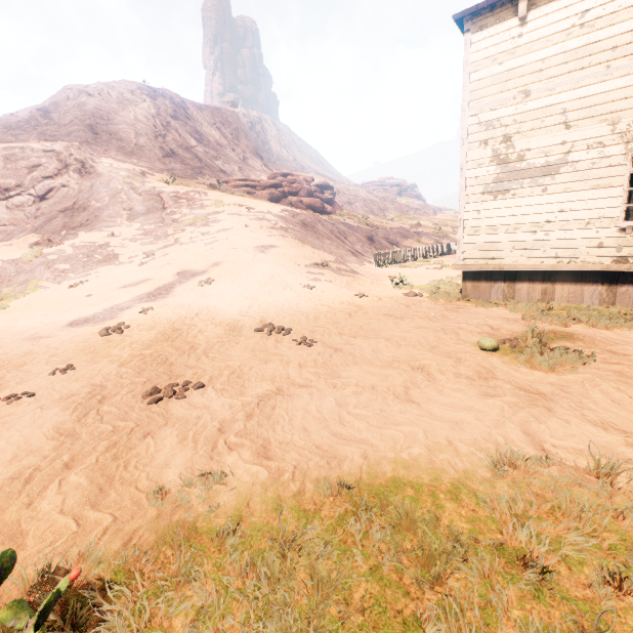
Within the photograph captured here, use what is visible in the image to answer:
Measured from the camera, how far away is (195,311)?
8.89 meters

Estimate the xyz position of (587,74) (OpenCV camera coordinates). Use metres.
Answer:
(5.78, -5.17, 7.02)

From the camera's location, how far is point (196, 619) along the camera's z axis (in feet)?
5.75

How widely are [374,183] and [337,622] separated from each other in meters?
73.1

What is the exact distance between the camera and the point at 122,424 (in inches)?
146

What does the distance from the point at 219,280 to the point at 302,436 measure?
946cm

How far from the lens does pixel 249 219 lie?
19.6m

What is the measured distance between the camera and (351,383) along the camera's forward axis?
463 cm

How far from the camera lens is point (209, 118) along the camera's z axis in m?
54.9

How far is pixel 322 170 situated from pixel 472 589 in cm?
8085

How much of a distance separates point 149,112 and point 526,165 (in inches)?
1756

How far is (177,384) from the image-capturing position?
468 centimetres

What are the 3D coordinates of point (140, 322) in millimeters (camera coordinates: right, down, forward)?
(-4511, 144, 8349)

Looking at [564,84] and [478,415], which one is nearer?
[478,415]

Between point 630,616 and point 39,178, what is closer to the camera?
point 630,616

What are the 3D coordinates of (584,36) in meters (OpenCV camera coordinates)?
(5.65, -5.92, 6.94)

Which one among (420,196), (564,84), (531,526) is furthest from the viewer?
(420,196)

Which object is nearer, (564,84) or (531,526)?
(531,526)

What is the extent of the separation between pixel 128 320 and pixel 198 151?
38289mm

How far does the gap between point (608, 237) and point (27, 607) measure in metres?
10.4

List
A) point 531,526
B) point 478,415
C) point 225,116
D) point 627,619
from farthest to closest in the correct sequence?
point 225,116, point 478,415, point 531,526, point 627,619

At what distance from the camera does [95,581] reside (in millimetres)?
1941

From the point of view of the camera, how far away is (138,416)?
3.91 meters
